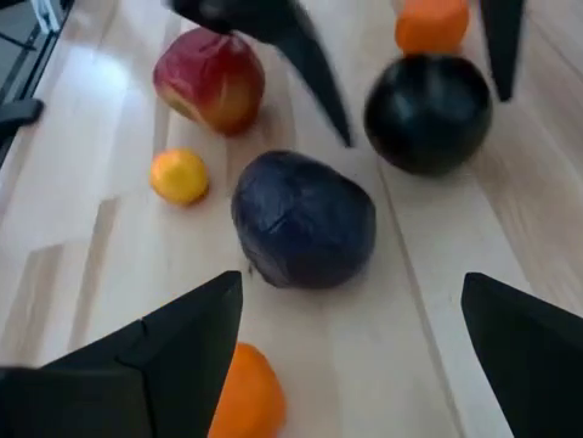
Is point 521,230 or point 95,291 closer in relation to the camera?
point 521,230

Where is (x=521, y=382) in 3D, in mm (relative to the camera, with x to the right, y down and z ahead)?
(47, 34, 77)

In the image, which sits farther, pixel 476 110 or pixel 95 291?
pixel 95 291

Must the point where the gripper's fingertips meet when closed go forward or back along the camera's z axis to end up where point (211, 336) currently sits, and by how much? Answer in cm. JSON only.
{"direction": "back", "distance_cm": 2.2}

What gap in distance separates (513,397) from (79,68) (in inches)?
16.37

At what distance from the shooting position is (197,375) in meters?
0.079

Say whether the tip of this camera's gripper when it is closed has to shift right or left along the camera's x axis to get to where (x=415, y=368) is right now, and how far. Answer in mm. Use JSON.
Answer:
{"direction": "right", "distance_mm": 31}

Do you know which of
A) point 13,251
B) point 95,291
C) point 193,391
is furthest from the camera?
point 13,251

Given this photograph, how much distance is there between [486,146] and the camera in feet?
0.656

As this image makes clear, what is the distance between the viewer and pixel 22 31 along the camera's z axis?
0.458 m

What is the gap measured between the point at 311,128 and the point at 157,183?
0.096 meters

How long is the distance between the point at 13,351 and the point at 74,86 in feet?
0.774

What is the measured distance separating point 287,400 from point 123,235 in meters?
0.140

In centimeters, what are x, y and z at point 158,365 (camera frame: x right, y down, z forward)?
(-2.1, 2.3, 6.4)

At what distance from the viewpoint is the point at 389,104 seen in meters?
0.172

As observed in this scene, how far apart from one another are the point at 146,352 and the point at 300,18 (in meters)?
0.147

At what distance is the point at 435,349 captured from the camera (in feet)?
0.504

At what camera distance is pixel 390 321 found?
165 millimetres

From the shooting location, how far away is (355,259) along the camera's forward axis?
155 mm

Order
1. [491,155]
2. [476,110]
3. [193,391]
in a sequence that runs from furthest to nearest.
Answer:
[491,155], [476,110], [193,391]

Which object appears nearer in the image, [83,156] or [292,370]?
[292,370]

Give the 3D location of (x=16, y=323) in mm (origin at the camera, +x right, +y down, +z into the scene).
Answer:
(-149, 56, 223)

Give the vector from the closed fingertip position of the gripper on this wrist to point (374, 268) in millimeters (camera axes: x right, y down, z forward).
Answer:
(21, 3, 73)

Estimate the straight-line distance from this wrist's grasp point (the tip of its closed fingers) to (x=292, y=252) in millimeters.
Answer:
43

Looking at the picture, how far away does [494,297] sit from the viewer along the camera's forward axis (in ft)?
0.284

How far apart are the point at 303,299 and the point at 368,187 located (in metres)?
0.069

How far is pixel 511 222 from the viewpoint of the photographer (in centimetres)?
17.4
